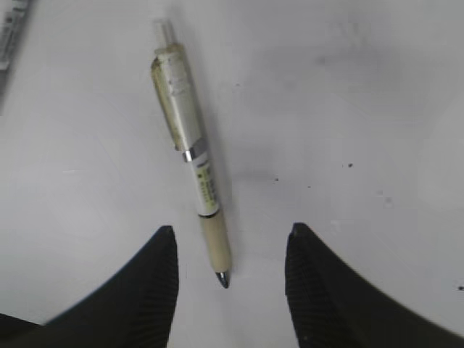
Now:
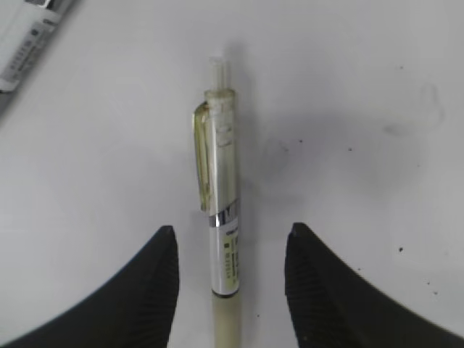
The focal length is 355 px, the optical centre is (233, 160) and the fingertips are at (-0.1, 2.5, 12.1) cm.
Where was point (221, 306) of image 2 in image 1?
[206, 224]
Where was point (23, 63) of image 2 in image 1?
[7, 46]
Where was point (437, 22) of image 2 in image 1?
out of view
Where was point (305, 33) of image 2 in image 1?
out of view
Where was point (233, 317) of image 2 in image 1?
[219, 231]
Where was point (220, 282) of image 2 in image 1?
[201, 205]
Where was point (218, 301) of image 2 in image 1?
[203, 220]
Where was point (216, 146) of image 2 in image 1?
[173, 95]
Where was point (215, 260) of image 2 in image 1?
[194, 188]
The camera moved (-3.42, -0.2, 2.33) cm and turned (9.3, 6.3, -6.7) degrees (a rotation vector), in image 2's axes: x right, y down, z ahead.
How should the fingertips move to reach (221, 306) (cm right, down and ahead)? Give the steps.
In image 1: (206, 224)
Lens distortion: small
Without the rotation = (206, 224) rotated by (-9.3, -6.3, 6.7) degrees = (153, 281)
Shift in x = 153 − 221 = -68 px
Pixels from centre = 153 − 233 = -80 px
Depth = (focal length × move right − pixels from centre × move ahead) / shift = (355 × (-3.42) − (-80) × 2.33) / (-68) = (-1214.1 − (-186.4)) / (-68) = -1027.7 / (-68) = 15.1 cm
Right of the camera = (x − centre x) × depth / focal length = (221 − 233) × 15.1 / 355 = -0.5 cm
Down from the camera = (y − centre y) × depth / focal length = (306 − 160) × 15.1 / 355 = 6.2 cm
From the fingertips = (right, down, depth) − fingertips = (-0.5, 6.2, 15.1) − (-0.1, 2.5, 12.1) = (-0.4, 3.7, 3.0) cm
Is that point where the fingertips would close? no
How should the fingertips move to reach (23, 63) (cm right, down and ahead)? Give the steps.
In image 1: (7, 46)
Lens distortion: small
Without the rotation = (7, 46) rotated by (-9.3, -6.3, 6.7) degrees = (-27, 72)
Shift in x = -27 − 23 = -50 px
Pixels from centre = -27 − 233 = -260 px
Depth = (focal length × move right − pixels from centre × move ahead) / shift = (355 × (-3.42) − (-260) × 2.33) / (-50) = (-1214.1 − (-605.8)) / (-50) = -608.3 / (-50) = 12.2 cm
Right of the camera = (x − centre x) × depth / focal length = (23 − 233) × 12.2 / 355 = -7.2 cm
Down from the camera = (y − centre y) × depth / focal length = (63 − 160) × 12.2 / 355 = -3.3 cm
From the fingertips = (right, down, depth) − fingertips = (-7.2, -3.3, 12.2) − (-0.1, 2.5, 12.1) = (-7.1, -5.8, 0.1) cm
Is that point where the fingertips would close? no
